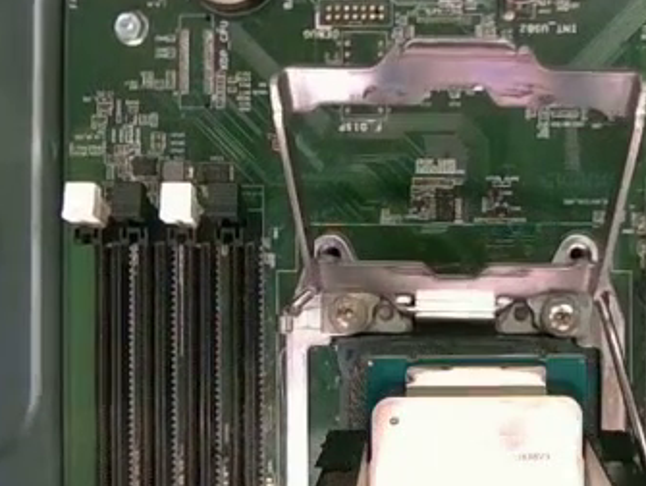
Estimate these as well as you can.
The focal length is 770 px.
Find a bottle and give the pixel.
The camera can't see the bottle from here.
Need depth of the cpu cover at pixel (x=457, y=78) from the camera. Reply in plain English.
Around 16.6 cm.
